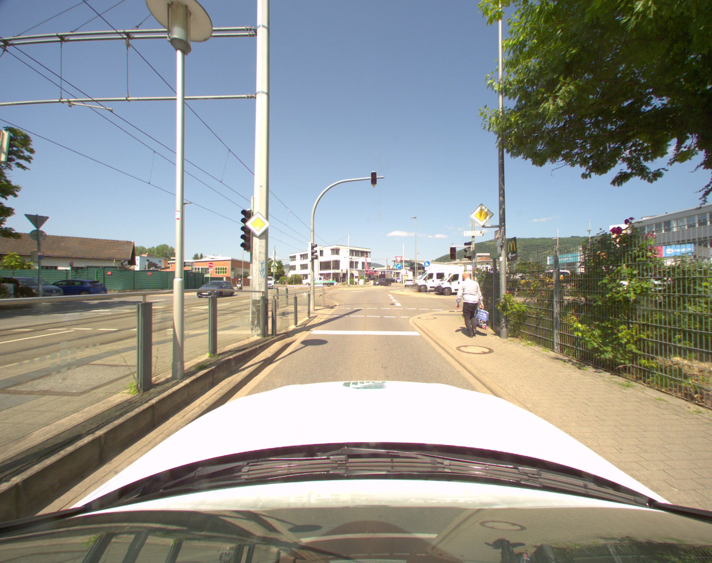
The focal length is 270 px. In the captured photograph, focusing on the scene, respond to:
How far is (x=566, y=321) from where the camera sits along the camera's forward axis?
435cm

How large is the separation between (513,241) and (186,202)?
1426cm

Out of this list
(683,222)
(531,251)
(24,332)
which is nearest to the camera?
(683,222)

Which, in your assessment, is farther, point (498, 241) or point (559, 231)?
point (559, 231)

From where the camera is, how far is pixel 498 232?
21.9ft

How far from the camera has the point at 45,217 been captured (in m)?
14.3

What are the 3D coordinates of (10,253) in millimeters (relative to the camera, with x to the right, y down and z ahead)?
(-39954, -3030, 30370)

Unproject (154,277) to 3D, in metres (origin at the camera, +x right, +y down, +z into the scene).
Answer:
(-20.06, -0.26, 25.91)

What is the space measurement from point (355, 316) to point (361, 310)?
2226 millimetres

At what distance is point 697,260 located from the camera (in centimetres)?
322

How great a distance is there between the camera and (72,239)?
38.1 m

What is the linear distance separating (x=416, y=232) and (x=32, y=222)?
103 ft

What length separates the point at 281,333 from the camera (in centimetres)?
664

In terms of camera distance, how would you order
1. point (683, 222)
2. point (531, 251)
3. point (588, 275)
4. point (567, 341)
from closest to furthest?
point (683, 222), point (588, 275), point (567, 341), point (531, 251)

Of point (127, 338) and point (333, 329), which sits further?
point (333, 329)

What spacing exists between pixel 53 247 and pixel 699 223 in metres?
53.9

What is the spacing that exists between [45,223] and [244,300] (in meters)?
10.8

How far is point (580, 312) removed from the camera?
4707 millimetres

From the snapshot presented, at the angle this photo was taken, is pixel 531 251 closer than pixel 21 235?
Yes

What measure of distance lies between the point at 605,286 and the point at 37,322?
1575 centimetres

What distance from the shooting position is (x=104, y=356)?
3.85 m

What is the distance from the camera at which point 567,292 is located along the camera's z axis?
5037 millimetres

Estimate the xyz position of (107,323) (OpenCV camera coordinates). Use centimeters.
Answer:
(-742, 127, 779)
